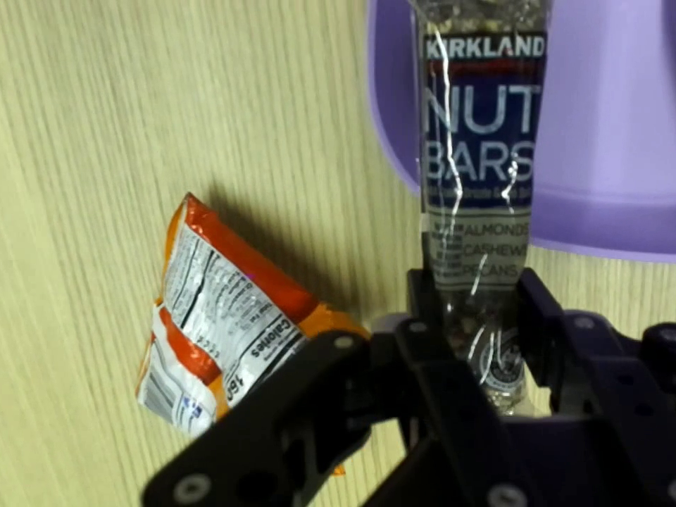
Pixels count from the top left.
the surface at (567,184) camera distance: 0.216 metres
the nut bar seen at (479,155) vs the surface at (51,327) closest: the nut bar seen at (479,155)
the surface at (131,213) camera depth: 0.262 metres
viewer distance to the surface at (560,194): 0.217 metres
closer to viewer the surface at (645,482) vs the surface at (667,36): the surface at (645,482)
measured depth of the surface at (88,95): 0.246 metres
the nut bar seen at (479,155)–the surface at (51,327) distance: 0.256 metres
